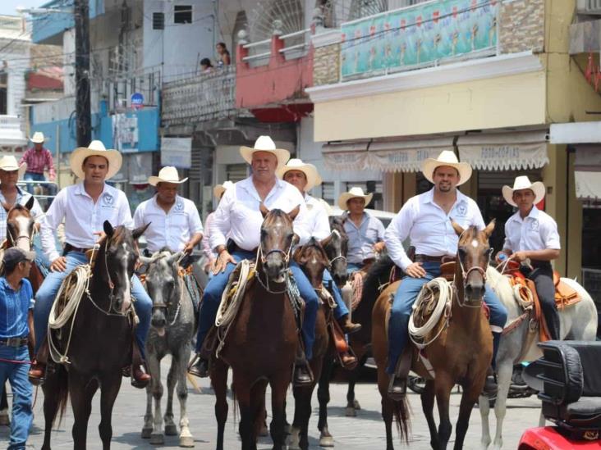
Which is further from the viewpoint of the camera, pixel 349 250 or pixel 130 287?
pixel 349 250

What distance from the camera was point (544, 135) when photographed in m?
19.6

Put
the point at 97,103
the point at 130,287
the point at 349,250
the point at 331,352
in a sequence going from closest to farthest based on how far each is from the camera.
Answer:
the point at 130,287, the point at 331,352, the point at 349,250, the point at 97,103

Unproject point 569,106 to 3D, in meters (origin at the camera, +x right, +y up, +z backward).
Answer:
(4.16, 1.83, -19.84)

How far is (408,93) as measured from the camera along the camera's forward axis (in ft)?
78.2

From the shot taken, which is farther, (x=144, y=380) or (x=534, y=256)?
(x=534, y=256)

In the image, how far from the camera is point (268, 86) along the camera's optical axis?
2981 cm

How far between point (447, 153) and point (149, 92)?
88.2ft

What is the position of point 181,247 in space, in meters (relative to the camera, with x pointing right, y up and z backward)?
(-1.28, -0.24, -13.78)

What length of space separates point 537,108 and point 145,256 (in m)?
8.40

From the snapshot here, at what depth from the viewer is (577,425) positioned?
725 centimetres

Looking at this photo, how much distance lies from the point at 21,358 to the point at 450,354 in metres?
3.54

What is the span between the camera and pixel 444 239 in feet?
37.6

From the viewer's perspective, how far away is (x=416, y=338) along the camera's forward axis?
1090 centimetres

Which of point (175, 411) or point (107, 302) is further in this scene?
point (175, 411)

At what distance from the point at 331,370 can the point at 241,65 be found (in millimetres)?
18557

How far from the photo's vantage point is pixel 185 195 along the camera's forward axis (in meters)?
38.6

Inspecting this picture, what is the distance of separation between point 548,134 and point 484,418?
8.60 meters

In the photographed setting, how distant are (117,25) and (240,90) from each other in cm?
1350

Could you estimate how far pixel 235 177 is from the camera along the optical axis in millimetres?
34969

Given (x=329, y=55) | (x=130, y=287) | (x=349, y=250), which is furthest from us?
(x=329, y=55)

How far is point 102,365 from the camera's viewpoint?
10297 millimetres

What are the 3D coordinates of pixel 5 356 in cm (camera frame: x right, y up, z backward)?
(-240, -107, -1044)
